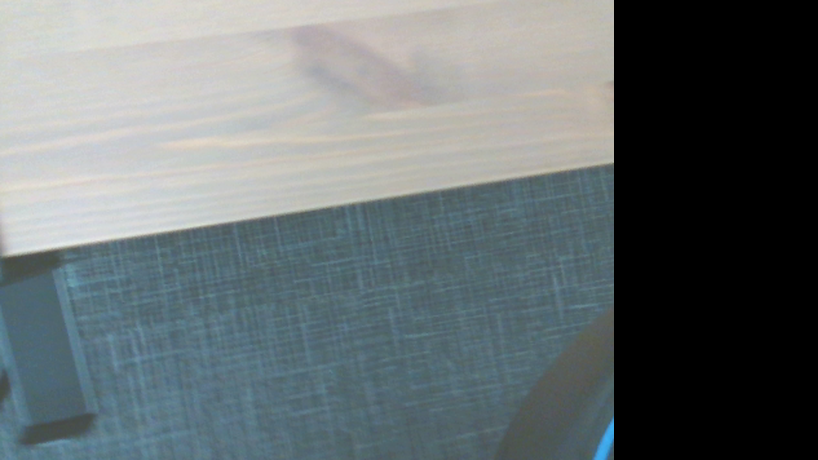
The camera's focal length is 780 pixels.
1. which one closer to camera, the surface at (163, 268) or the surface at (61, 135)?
The surface at (61, 135).
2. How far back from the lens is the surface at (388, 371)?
Approximately 123.4cm.
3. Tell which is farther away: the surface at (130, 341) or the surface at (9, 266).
The surface at (130, 341).
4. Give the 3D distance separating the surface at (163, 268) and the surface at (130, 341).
Approximately 11.9cm.
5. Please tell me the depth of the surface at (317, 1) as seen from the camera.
Approximately 38.4cm.
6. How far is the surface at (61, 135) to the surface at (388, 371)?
Approximately 93.5cm.
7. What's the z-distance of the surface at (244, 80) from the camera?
Approximately 38.0cm.
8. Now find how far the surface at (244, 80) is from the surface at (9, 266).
Approximately 14.0cm.
